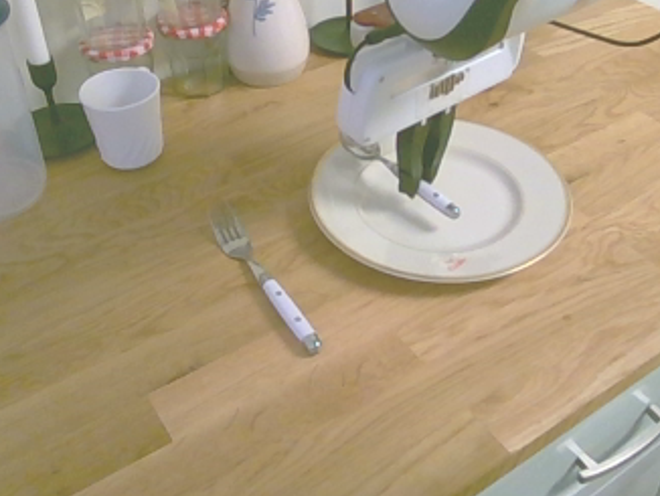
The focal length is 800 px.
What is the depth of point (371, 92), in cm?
63.4
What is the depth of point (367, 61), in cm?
63.2
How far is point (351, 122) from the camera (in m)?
0.655
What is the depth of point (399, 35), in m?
0.641
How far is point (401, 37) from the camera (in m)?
0.647
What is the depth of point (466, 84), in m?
0.716
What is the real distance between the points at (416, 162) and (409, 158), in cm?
0.8
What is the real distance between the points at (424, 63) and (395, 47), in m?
0.031
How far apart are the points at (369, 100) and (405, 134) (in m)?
0.103
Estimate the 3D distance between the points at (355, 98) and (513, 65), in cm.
18.9
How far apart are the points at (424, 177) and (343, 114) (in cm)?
15.1
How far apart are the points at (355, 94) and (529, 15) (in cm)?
17.5
